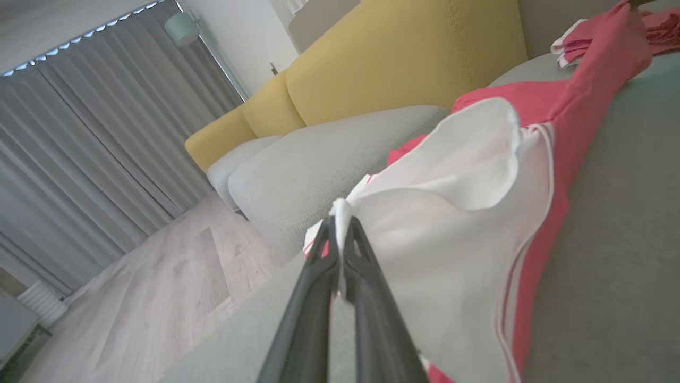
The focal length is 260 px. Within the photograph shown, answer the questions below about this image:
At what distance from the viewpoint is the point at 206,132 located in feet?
7.890

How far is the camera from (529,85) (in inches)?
14.37

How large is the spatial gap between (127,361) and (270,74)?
214.5 centimetres

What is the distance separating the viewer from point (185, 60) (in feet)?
9.500

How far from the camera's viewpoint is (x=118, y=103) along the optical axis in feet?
8.723

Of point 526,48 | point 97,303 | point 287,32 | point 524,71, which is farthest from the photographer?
point 97,303

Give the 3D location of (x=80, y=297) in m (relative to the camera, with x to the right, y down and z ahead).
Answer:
(-2.457, 0.900, 2.329)

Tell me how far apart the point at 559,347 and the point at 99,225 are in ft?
12.403

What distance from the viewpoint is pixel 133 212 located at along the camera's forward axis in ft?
9.418

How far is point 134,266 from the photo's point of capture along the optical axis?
2221 mm

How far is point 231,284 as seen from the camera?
1156 millimetres

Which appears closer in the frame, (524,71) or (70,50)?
(524,71)

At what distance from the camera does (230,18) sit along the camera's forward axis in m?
2.090

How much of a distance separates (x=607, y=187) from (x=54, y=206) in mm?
3907

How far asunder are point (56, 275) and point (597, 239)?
13.318 ft

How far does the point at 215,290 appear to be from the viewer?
1.177m

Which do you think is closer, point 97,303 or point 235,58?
point 97,303

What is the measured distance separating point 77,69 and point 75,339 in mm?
2562

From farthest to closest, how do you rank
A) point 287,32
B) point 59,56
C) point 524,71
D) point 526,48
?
1. point 59,56
2. point 287,32
3. point 526,48
4. point 524,71

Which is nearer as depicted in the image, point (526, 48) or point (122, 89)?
point (526, 48)

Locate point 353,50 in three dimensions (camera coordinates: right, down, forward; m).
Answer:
(0.045, -0.528, 0.890)

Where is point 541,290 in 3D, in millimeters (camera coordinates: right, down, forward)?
(126, 55, 158)

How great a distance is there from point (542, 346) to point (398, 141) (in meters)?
0.525
